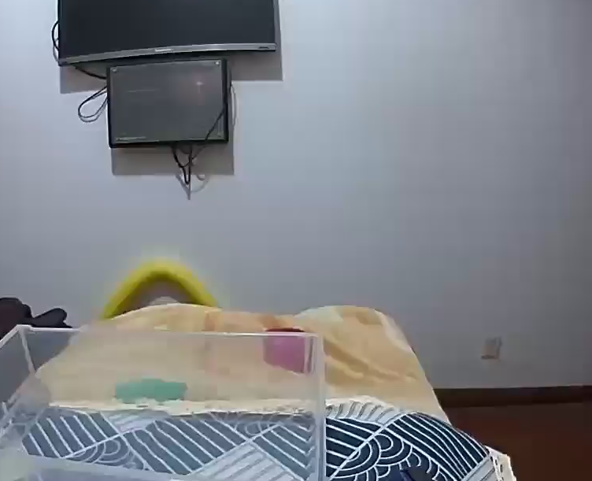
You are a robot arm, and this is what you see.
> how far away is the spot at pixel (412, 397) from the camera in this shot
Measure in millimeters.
about 788 millimeters
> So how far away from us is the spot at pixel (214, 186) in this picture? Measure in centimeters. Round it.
about 162 centimeters
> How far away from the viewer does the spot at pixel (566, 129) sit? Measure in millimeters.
about 1697 millimeters
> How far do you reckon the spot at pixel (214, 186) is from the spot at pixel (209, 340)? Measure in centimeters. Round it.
about 131 centimeters
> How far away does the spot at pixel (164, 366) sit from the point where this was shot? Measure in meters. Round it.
about 0.37 meters
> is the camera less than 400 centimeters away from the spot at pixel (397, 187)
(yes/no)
yes
